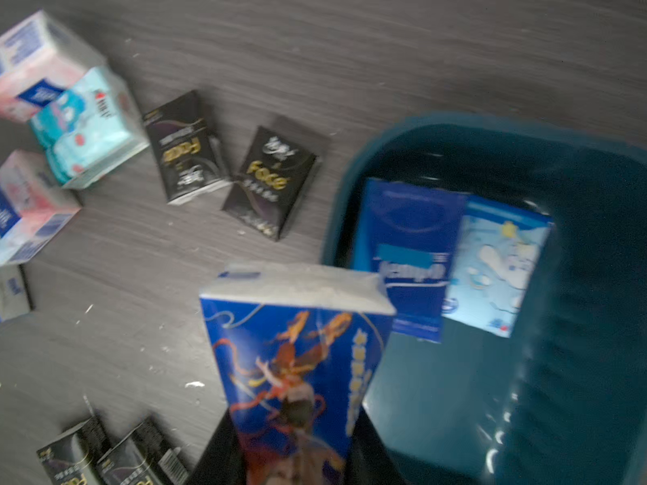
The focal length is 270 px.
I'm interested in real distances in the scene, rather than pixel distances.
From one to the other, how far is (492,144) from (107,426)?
35.7cm

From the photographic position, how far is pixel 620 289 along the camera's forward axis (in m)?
0.15

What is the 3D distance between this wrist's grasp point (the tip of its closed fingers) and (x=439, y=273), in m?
0.09

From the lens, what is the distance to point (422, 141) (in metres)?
0.15

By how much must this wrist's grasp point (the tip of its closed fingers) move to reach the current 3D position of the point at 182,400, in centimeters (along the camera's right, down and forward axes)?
(-11.4, 7.6, 13.0)

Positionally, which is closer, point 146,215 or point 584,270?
point 584,270

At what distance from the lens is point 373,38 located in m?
0.20

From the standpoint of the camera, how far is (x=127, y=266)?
0.22m

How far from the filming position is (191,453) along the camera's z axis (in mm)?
227

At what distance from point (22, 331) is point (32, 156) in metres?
0.15

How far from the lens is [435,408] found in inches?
8.09

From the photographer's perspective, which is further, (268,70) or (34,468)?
(34,468)

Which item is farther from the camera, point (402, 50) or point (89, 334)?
point (89, 334)

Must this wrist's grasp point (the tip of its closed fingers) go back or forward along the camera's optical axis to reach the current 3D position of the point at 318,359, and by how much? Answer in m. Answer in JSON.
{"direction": "back", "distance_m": 0.030}

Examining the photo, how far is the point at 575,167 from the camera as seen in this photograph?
14.8 centimetres

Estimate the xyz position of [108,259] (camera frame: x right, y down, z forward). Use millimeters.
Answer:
(-187, 14, 222)

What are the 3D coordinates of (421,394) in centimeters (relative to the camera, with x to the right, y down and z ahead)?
(7.1, 10.4, 20.6)

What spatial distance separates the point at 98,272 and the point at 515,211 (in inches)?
12.44

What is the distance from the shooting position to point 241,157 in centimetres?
20.8

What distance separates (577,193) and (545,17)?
0.11m

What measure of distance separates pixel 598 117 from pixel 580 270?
0.09 meters

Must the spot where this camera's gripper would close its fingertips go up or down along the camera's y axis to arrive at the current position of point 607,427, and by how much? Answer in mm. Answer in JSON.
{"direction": "down", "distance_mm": 34}

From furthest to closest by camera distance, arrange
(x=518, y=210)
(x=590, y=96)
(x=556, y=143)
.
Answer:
(x=590, y=96)
(x=518, y=210)
(x=556, y=143)

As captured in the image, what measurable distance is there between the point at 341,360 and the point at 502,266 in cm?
14.4

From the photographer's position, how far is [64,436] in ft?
0.68

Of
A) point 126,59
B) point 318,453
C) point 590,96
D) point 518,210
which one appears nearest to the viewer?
point 318,453

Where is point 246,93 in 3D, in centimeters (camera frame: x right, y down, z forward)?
(-6.0, -10.7, 20.5)
